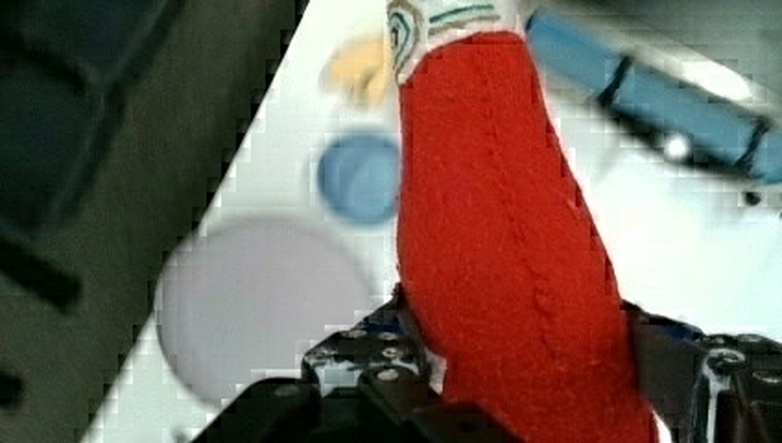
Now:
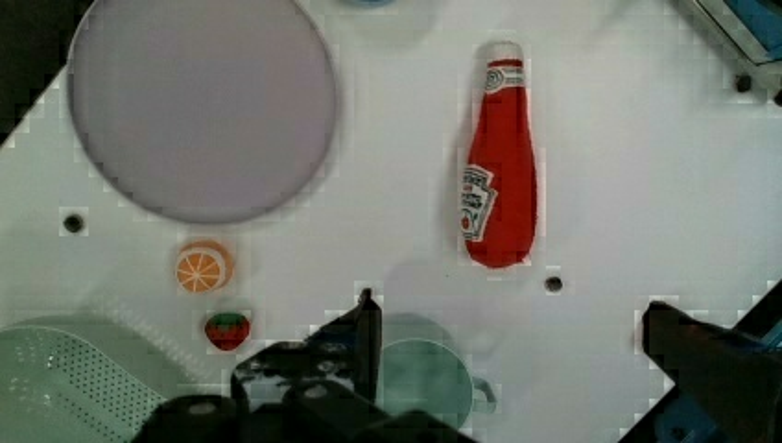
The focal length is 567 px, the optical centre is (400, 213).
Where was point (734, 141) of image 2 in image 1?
out of view
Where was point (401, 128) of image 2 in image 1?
out of view
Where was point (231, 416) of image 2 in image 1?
on the gripper
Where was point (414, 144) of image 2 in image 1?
out of view
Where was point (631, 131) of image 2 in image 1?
out of view
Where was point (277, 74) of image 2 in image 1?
out of view
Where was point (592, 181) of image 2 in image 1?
out of view
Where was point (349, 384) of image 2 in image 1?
on the gripper
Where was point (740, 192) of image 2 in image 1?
out of view
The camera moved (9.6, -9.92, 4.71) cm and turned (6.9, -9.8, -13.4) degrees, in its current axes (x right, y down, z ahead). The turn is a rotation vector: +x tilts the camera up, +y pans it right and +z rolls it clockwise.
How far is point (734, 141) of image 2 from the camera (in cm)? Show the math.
In image 1: out of view, so can't triangulate
Depth ≈ 51.3 cm
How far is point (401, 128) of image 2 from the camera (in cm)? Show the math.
In image 1: out of view, so can't triangulate
Depth ≈ 50.7 cm
